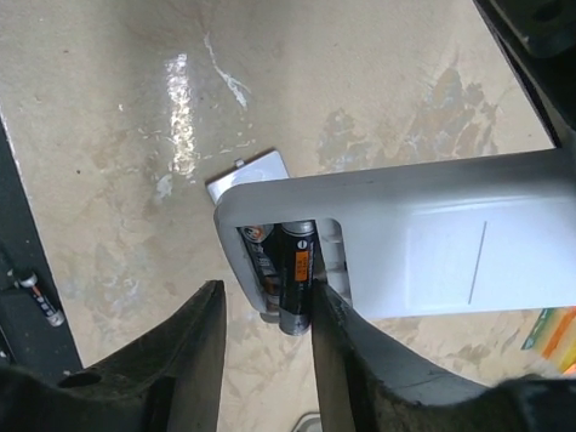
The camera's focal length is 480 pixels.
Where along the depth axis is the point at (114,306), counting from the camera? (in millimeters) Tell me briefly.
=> I'd say 305 mm.
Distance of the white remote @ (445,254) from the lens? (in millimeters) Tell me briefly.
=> It's 122 mm away.
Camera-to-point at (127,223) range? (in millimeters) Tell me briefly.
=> Roughly 279 mm from the viewpoint.
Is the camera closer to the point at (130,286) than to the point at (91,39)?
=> Nope.
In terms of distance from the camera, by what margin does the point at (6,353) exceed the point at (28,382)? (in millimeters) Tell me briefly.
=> Around 257 mm, I think.
